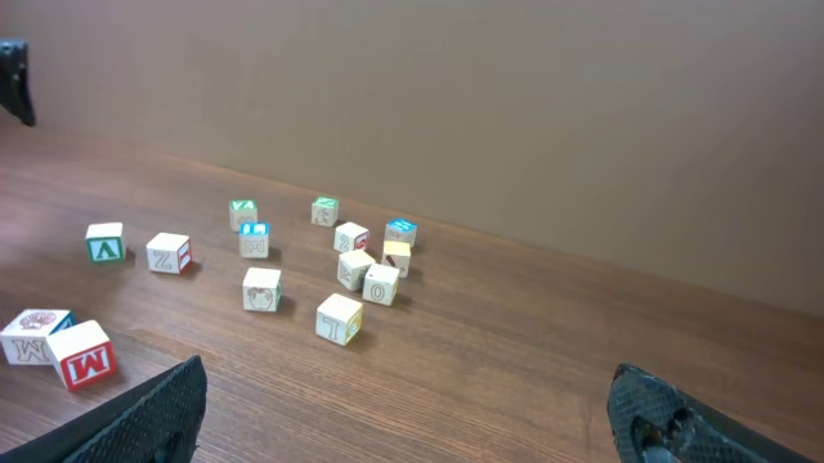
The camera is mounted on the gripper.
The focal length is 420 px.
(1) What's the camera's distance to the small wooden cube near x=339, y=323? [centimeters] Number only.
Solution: 35.7
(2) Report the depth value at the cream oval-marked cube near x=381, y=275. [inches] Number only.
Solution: 16.7
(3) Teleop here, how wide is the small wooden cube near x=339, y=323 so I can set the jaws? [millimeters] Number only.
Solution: 41
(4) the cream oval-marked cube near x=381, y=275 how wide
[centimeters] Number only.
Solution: 3.4
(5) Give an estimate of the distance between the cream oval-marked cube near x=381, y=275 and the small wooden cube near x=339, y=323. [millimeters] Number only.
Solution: 81
